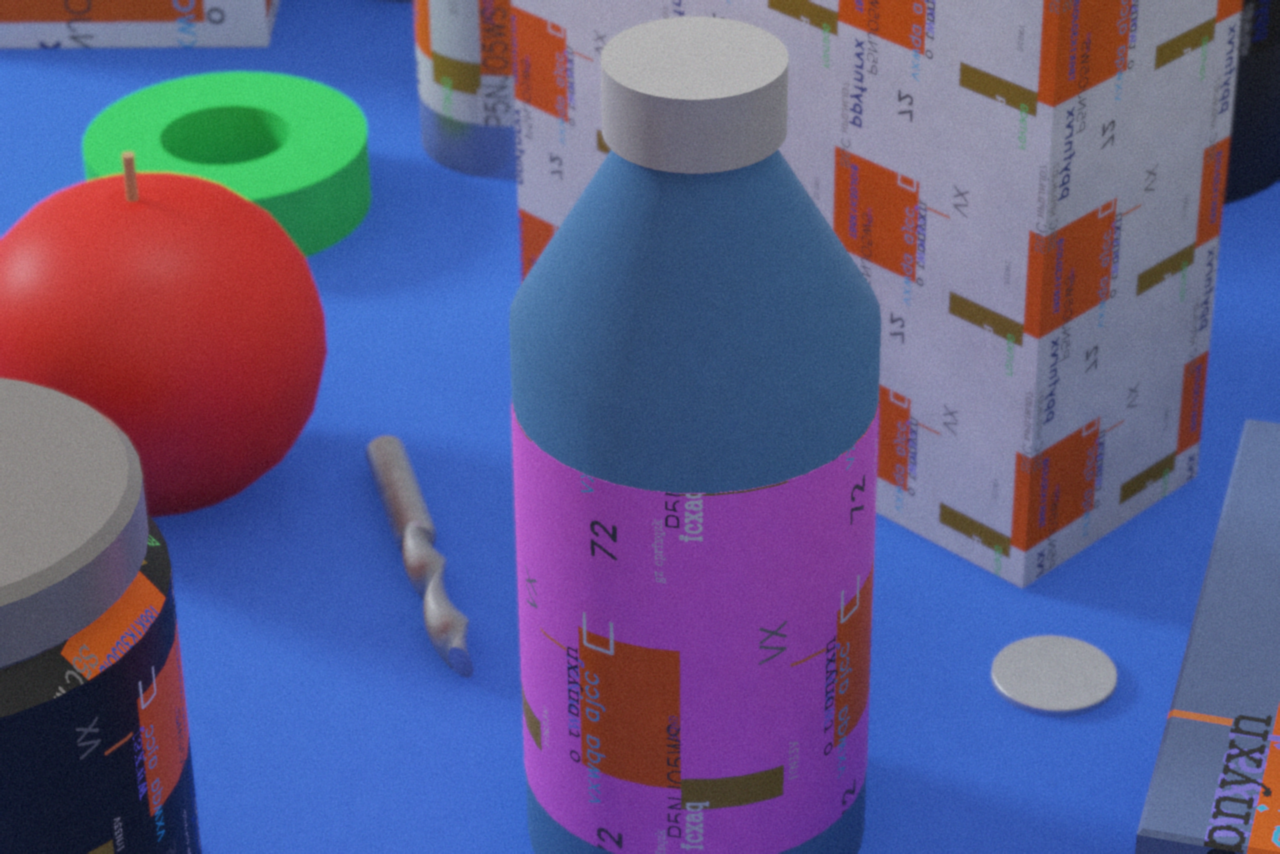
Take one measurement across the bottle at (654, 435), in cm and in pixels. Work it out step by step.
Real size ≈ 6.1 cm
Opposite edges: (513, 435), (877, 435)
Apparent size = 877 − 513 = 364 px
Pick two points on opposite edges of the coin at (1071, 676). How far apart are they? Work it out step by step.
Real size ≈ 2.4 cm
Opposite edges: (991, 676), (1116, 676)
Apparent size = 1116 − 991 = 125 px
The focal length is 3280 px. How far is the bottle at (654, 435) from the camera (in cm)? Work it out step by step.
Distance = focal length × real size / apparent size = 3280 × 6.1 / 364 = 55.0 cm
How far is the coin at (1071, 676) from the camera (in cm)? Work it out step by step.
Distance = focal length × real size / apparent size = 3280 × 2.4 / 125 = 63.0 cm
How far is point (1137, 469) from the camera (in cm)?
68.1
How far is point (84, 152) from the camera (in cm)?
79.2
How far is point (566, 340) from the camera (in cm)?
53.0
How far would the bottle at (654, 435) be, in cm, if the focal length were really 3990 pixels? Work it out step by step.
Distance = focal length × real size / apparent size = 3990 × 6.1 / 364 = 66.9 cm
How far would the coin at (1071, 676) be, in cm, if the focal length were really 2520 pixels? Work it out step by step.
Distance = focal length × real size / apparent size = 2520 × 2.4 / 125 = 48.4 cm
